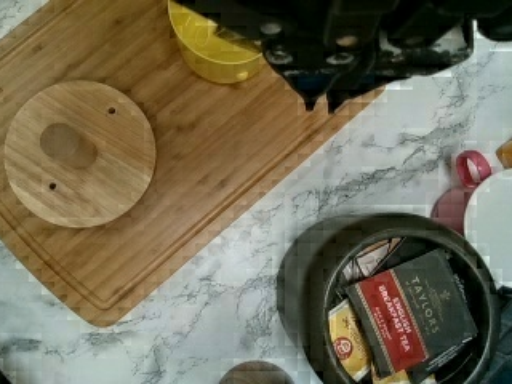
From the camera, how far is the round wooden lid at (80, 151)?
42.5 centimeters.

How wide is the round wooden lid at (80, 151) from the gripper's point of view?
14.0 centimeters.

